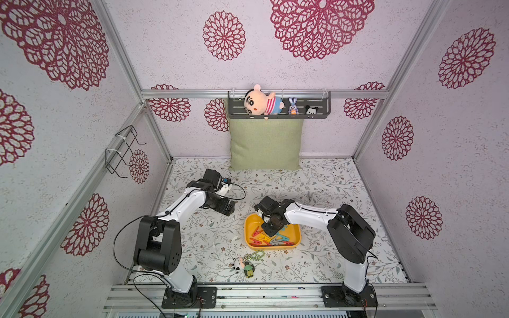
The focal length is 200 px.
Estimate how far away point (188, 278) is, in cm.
63.8
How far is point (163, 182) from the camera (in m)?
1.177
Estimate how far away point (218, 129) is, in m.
1.140
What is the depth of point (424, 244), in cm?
79.2
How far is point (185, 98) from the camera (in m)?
0.994
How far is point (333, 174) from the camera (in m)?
1.159
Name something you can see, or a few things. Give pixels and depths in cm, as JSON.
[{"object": "black white mouse figure", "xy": [310, 112], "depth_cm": 93.5}, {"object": "pink boy plush doll", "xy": [257, 103], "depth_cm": 85.8}, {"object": "green toy keychain with chain", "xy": [249, 269], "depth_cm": 80.8}, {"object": "aluminium front rail frame", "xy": [401, 297], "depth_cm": 77.7}, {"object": "cow plush keychain", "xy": [238, 263], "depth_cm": 81.7}, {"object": "small blue bunny figure", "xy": [293, 110], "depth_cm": 91.8}]
